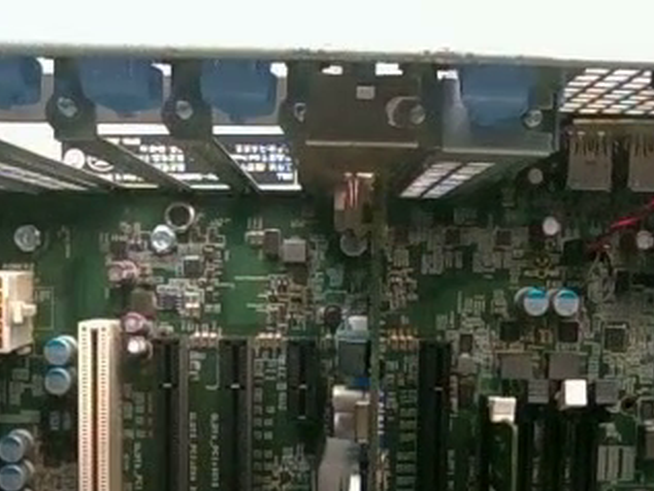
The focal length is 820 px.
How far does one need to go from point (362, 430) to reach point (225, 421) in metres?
0.085

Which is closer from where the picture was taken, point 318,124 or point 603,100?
point 318,124

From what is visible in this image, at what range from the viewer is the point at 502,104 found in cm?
13.5

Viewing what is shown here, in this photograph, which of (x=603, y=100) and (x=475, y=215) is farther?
(x=475, y=215)

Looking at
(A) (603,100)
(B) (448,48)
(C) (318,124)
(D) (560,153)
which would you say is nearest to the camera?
(B) (448,48)

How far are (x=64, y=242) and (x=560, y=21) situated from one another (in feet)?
0.614

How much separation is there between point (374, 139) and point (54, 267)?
147mm

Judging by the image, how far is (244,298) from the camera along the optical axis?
25.3 centimetres

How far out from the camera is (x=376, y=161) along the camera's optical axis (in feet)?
0.532

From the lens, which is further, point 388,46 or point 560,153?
point 560,153

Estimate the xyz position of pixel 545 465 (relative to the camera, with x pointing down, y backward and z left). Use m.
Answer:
(0.068, -0.246, -0.068)

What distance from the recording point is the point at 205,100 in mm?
136

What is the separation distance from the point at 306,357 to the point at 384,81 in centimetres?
12.4

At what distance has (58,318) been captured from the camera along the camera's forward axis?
0.252 m

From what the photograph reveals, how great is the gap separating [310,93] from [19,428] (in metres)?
0.165

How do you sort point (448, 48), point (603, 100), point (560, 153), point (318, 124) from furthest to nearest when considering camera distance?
point (560, 153) → point (603, 100) → point (318, 124) → point (448, 48)

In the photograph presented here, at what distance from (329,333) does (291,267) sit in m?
0.023

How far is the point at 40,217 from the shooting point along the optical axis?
25.3 cm

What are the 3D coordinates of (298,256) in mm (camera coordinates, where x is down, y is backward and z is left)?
(4, -251, 9)

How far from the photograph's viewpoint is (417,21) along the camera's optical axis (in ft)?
0.341

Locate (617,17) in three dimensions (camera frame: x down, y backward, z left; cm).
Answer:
(-2.9, -10.4, -3.7)

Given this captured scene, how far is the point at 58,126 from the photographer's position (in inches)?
5.76

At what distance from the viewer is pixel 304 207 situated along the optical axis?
0.254 m
